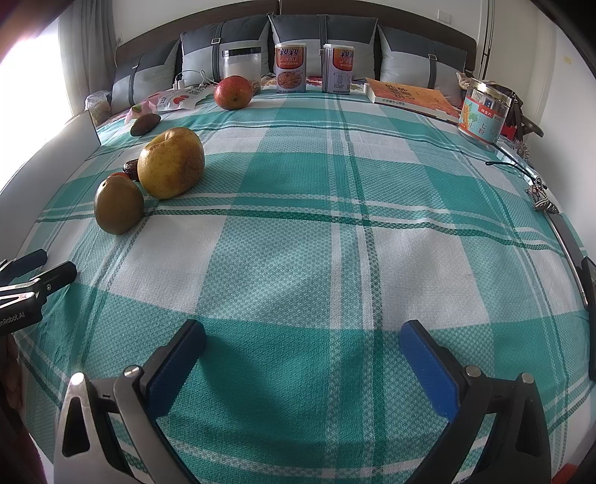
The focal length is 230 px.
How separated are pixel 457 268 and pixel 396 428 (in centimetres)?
10.9

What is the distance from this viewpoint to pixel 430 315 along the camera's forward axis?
0.367 feet

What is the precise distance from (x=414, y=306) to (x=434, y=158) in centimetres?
20.7

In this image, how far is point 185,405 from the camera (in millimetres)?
83

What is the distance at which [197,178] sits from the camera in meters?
0.179

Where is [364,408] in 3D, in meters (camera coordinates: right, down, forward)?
(0.029, 0.069, 0.084)

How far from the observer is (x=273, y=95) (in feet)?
1.249

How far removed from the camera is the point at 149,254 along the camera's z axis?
137 millimetres

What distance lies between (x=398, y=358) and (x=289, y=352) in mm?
54

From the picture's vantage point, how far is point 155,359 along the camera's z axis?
0.067 m

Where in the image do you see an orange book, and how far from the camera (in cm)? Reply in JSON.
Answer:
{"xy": [410, 95], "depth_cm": 37.0}

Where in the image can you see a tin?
(484, 112)

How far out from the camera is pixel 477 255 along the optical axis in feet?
0.450

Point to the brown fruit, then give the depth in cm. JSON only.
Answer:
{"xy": [118, 204], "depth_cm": 13.3}

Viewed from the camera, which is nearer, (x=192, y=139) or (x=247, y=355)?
(x=247, y=355)

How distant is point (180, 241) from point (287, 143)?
158 mm

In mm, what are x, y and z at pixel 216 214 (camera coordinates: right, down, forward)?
(-62, -31, 159)

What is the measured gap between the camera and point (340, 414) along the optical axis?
8.4 centimetres

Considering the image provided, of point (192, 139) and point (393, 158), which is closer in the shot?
point (192, 139)

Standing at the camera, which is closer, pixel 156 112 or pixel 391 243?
pixel 391 243
